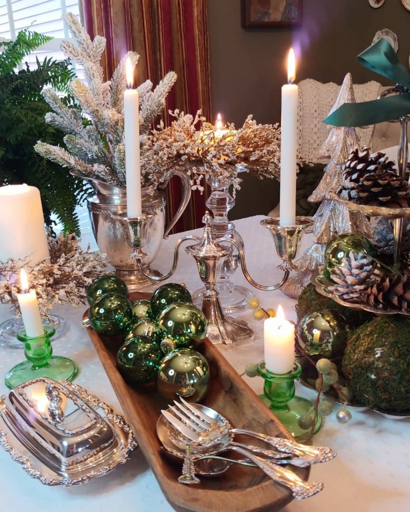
Q1. Let's figure out how wide the silver pitcher is.
A: 0.426m
B: 0.187m
C: 0.282m
D: 0.642m
A1. B

Q2. What's the range from the camera to the silver pitcher?
A: 0.675m
B: 0.164m
C: 0.332m
D: 1.369m
A2. D

Q3. how far the silver pitcher at (119, 228) from the silver fork at (259, 461)
A: 0.440m
B: 0.636m
A3. B

Q4. The silver fork at (259, 461) length?
A: 0.117m
B: 0.192m
A4. B

Q5. what depth is the silver fork at (259, 461) at
A: 0.476m
B: 0.843m
C: 0.269m
D: 0.152m
A5. B

